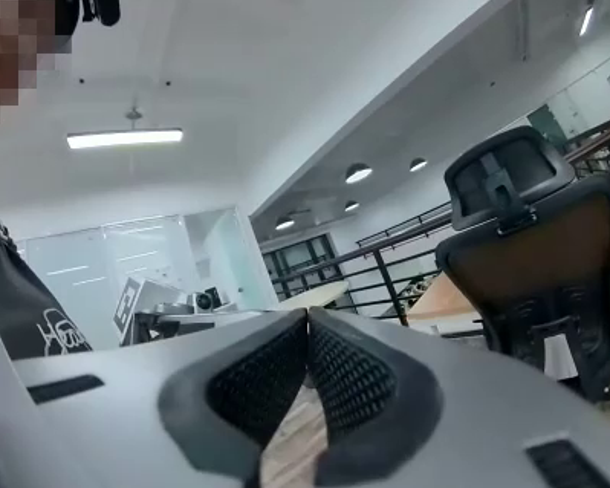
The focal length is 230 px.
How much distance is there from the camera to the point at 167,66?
1.990m

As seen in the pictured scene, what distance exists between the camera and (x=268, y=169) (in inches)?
130.50

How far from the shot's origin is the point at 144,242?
9.681 feet

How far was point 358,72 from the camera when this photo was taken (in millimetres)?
1794

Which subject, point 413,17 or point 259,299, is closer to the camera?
point 413,17

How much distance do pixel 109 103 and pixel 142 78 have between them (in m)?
0.610

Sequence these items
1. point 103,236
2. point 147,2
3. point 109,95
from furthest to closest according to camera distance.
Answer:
point 103,236, point 109,95, point 147,2

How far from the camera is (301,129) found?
2.577 meters

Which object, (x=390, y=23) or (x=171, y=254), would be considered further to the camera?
(x=171, y=254)

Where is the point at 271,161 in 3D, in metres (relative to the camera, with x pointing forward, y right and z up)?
(3.220, -0.507, 1.203)

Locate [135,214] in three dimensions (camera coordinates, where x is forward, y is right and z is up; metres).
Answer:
(2.954, -2.488, 0.323)

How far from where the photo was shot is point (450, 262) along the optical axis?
0.598m

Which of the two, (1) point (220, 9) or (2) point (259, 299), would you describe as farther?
(2) point (259, 299)

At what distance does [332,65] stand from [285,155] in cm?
132.4

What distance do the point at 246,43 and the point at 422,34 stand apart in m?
2.013

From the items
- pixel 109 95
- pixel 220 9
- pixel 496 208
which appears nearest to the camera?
pixel 496 208

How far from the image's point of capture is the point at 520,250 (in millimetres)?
470

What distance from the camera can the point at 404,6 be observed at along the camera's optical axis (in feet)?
4.080

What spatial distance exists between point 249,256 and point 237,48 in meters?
3.021

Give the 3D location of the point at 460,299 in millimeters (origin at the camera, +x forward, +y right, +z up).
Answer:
(802, 594, -236)

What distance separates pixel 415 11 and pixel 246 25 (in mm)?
1822

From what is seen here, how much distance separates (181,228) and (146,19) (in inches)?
107.82

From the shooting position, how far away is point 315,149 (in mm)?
2477
